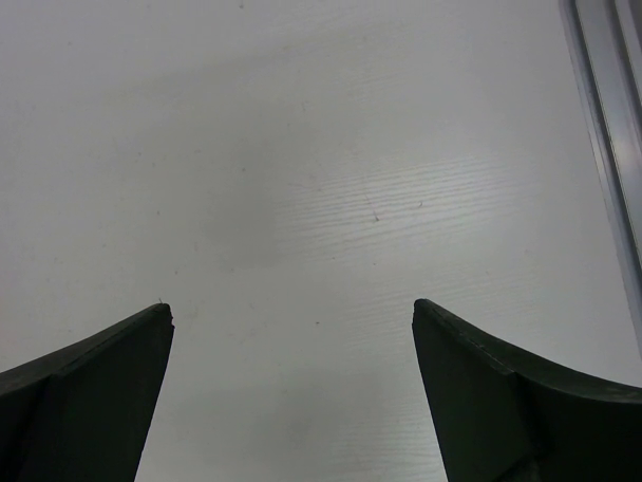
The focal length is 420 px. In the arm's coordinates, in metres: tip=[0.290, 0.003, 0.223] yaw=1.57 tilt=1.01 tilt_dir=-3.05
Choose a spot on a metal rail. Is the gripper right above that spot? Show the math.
Metal rail: at (610, 137)
Where the gripper would land: (336, 310)
Gap right in the image ≈ 0.224 m
Gap up in the image ≈ 0.134 m
Image right, in the arm's axes = (cos(yaw), sin(yaw)) = (cos(1.57), sin(1.57)) = (0.001, 1.000)
Image up, in the arm's axes = (-sin(yaw), cos(yaw)) = (-1.000, 0.001)
Move = gap right × image right + gap up × image up = 0.224 × (0.001, 1.000) + 0.134 × (-1.000, 0.001) = (-0.134, 0.224) m
New position = tip + move = (0.290, 0.003) + (-0.134, 0.224) = (0.156, 0.227) m
Distance to move = √((-0.134)² + 0.224²) = 0.261 m
Lined up (within 0.02 m)? 0.261 ≥ 0.02, so no
